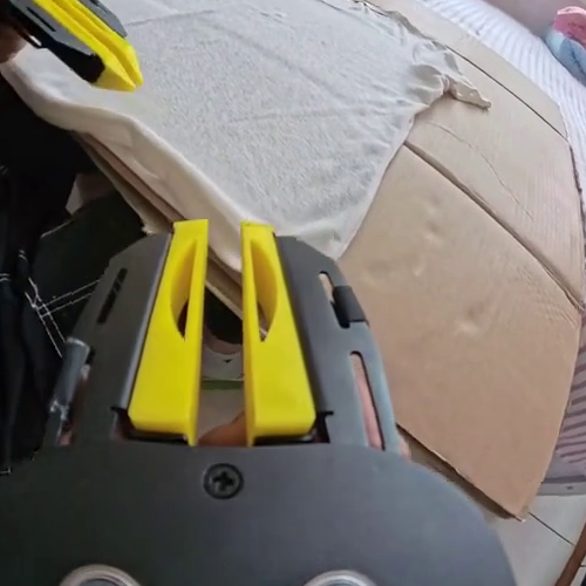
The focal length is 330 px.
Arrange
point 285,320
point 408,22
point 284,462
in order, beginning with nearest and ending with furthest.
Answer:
point 284,462 < point 285,320 < point 408,22

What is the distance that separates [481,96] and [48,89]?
670 mm

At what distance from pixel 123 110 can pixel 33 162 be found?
0.138 meters

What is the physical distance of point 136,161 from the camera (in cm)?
25.0

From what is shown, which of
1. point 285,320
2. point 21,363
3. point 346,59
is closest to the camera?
point 285,320

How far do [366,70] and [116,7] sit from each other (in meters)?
0.404

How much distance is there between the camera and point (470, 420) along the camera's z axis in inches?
10.27

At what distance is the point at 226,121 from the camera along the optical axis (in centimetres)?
29.4

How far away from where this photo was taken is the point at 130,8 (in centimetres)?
33.5

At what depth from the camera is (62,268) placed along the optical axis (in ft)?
0.736

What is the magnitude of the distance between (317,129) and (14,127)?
381 mm

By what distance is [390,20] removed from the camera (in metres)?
0.557

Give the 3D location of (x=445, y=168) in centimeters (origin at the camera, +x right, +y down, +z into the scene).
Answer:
(19.3, -14.2, 36.9)

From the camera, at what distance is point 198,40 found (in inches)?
13.41

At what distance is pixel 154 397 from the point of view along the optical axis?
0.063m

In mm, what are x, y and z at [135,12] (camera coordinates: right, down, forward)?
(-221, -417, 334)

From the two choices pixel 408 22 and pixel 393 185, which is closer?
pixel 393 185

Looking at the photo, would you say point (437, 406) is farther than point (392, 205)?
No

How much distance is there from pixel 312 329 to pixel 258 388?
2.1 cm

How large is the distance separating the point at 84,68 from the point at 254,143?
0.178 meters

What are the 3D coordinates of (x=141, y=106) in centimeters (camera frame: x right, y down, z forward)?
(-15.1, -18.9, 27.4)

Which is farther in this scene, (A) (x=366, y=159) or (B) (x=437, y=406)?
(A) (x=366, y=159)

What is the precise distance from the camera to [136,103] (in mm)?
274
